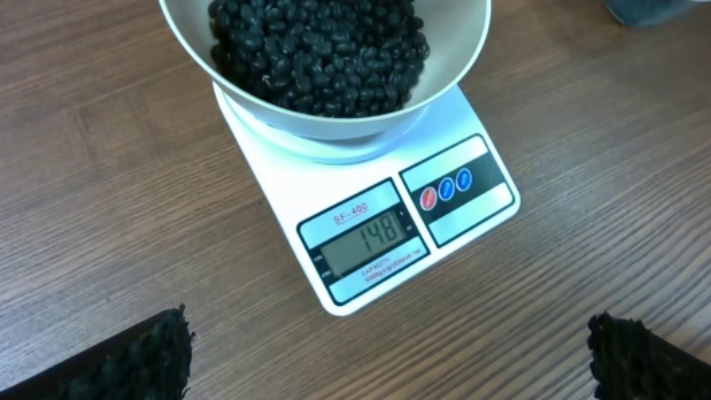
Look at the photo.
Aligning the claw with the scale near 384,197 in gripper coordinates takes 1.1 cm to the left and 5.7 cm down.
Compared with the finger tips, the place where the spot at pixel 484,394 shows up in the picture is lower.
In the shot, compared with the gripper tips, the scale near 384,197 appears higher.
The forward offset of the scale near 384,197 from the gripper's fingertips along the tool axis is 17.2 cm.
